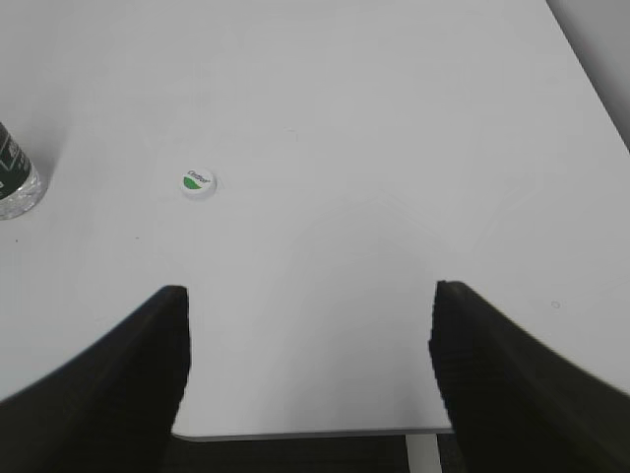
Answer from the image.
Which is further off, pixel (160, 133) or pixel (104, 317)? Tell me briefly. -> Pixel (160, 133).
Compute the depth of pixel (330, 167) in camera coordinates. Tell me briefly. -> About 18.1 in from the camera.
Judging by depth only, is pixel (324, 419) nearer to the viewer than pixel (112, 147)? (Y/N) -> Y.
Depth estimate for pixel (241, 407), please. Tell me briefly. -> 13.2 in from the camera.
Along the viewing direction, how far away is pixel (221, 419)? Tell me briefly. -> 13.1 in.
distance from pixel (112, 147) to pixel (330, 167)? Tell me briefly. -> Approximately 8.4 in.
